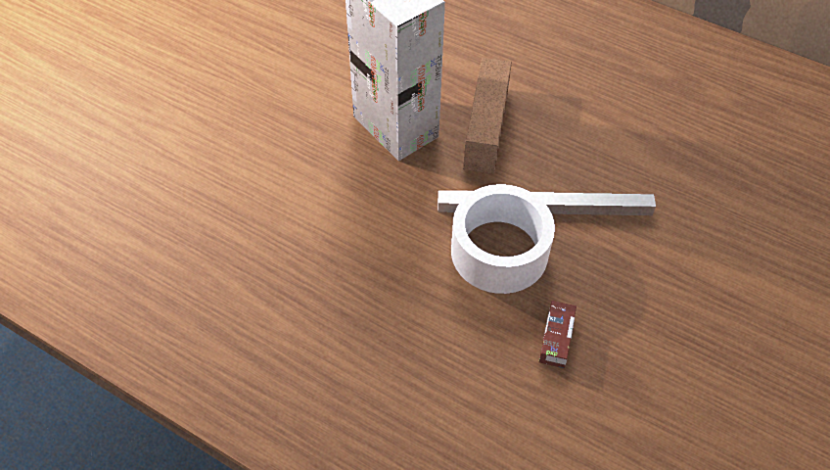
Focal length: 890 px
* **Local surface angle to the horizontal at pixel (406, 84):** 90°
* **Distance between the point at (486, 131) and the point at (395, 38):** 16 cm
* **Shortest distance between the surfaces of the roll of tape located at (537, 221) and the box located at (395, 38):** 11 cm
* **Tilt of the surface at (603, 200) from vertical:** 89°
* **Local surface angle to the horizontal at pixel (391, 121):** 90°
